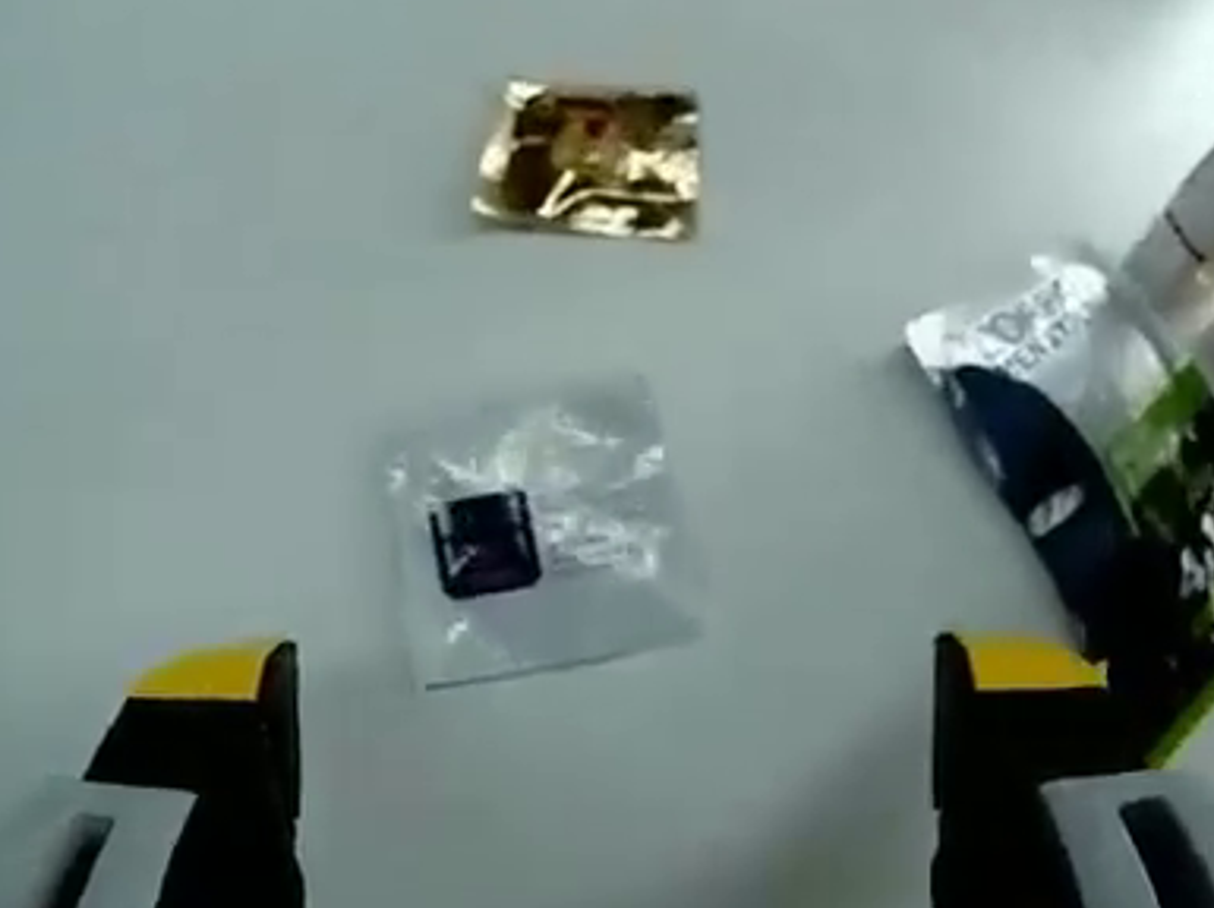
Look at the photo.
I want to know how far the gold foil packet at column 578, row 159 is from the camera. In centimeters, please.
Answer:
Depth: 19 centimeters.
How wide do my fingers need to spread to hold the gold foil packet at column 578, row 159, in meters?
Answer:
Probably around 0.06 meters.
